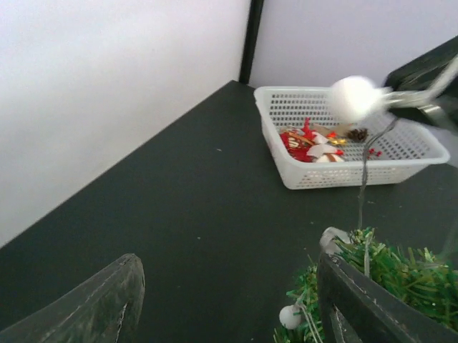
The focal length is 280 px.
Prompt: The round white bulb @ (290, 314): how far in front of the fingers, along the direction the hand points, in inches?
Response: 2.5 in

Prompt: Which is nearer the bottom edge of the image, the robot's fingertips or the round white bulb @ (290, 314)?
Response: The round white bulb @ (290, 314)

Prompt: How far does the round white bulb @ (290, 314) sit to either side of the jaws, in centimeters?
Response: Right: 4.1 cm

